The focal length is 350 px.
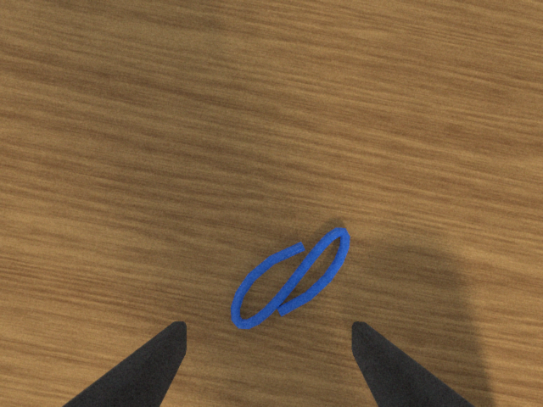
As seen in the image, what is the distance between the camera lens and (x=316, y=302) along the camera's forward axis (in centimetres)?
25.0

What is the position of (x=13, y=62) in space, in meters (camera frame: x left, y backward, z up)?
(0.182, -0.249, 0.100)

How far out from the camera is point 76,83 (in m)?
0.249

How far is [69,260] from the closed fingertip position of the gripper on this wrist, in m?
0.178

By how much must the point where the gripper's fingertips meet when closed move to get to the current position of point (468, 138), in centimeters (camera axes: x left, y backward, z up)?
(-14.4, -11.6, 10.0)

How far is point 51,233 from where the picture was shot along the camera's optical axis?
0.247 metres

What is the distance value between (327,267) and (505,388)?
154mm

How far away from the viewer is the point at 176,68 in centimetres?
25.1

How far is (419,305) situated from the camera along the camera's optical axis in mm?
251

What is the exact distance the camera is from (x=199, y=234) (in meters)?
0.249

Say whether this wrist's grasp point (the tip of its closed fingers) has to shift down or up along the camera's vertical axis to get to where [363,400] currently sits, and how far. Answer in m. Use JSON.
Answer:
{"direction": "down", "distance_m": 0.087}

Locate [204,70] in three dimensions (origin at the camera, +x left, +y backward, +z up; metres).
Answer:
(0.048, -0.251, 0.095)

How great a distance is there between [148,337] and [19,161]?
153 millimetres

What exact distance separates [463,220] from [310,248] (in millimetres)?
113

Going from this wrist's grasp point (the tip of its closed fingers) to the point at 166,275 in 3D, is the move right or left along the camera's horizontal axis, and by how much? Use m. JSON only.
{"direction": "left", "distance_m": 0.073}

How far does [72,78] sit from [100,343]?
0.618 ft

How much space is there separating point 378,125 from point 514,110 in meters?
0.100

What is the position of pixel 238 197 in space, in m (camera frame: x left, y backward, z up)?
(0.023, -0.250, 0.005)

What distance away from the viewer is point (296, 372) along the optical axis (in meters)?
0.248

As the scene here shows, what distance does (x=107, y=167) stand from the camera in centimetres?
24.9

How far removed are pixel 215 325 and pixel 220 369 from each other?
31mm

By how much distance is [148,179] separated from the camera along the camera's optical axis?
0.817 ft
